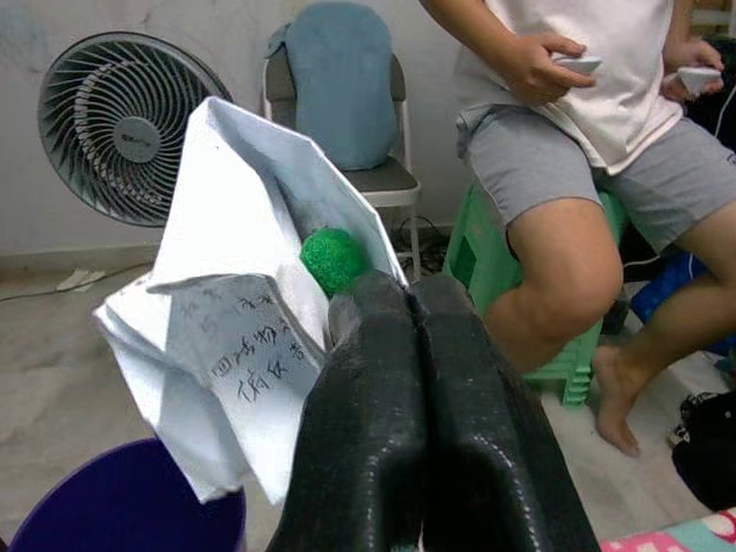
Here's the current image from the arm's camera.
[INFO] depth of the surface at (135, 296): 0.12m
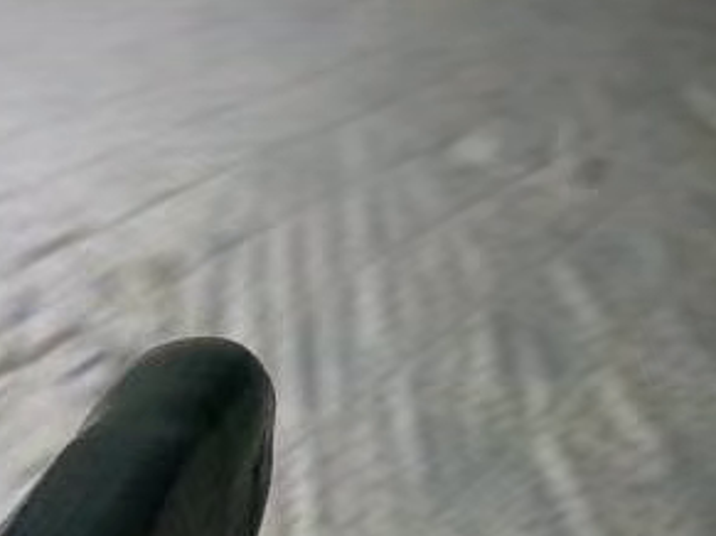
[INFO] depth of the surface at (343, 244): 0.78m
